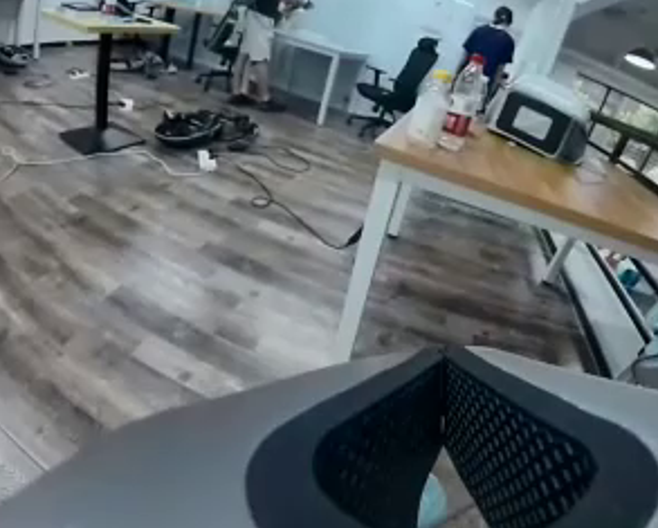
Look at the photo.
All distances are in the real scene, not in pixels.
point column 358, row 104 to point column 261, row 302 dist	318 centimeters
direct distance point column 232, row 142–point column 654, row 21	658 centimeters
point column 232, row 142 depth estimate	240 centimeters
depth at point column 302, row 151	256 centimeters
